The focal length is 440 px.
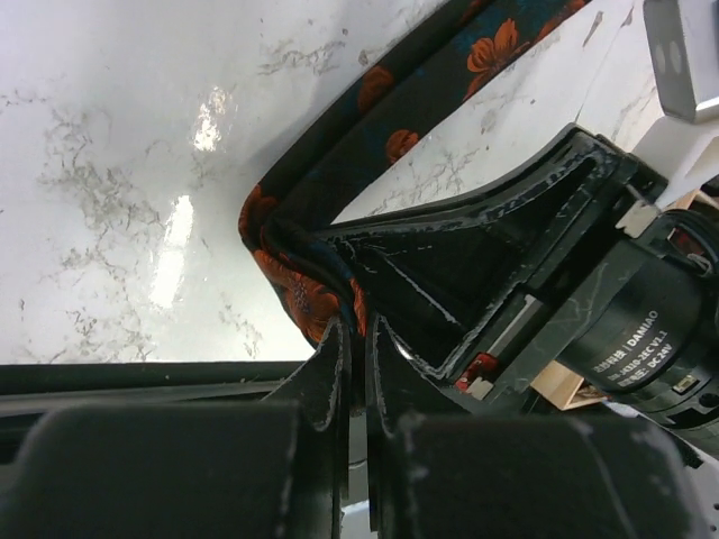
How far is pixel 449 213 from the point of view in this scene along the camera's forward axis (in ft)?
0.53

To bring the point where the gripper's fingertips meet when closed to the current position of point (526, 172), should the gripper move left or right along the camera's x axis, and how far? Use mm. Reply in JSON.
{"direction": "right", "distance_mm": 64}

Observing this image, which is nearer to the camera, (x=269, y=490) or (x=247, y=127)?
(x=269, y=490)

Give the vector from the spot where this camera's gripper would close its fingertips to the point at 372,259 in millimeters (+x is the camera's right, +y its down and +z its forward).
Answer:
(4, -23, 30)

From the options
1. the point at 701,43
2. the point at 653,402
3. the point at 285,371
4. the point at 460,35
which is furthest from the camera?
the point at 285,371

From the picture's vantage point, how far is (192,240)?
0.19m

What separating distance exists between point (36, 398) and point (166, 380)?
5.3 centimetres

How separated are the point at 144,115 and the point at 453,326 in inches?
5.45

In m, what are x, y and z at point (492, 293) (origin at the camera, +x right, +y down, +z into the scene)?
(0.045, 0.008, 0.158)

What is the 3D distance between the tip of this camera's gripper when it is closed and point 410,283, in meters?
0.04

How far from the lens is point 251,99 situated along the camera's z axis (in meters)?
0.18

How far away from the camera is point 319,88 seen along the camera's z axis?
0.19 m

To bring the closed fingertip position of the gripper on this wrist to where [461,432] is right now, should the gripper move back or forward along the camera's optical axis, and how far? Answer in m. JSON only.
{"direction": "back", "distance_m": 0.117}

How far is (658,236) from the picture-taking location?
0.398ft

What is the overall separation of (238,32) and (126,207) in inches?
3.13

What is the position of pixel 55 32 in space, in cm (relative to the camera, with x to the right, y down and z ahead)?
(-9.7, -7.5, 13.6)

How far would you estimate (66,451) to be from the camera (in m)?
0.03

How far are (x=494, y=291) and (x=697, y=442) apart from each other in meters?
0.09

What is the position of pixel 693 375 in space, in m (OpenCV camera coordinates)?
(0.109, 0.035, 0.144)

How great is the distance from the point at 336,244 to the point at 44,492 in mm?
152

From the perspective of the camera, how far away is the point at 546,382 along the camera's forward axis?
1.470 feet

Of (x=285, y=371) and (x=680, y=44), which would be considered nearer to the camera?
(x=680, y=44)

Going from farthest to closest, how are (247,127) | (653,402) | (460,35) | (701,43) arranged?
(460,35), (247,127), (653,402), (701,43)

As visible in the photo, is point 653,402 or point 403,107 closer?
point 653,402

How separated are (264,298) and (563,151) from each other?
6.05 inches

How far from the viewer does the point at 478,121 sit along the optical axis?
0.827ft

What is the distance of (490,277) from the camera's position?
0.537 feet
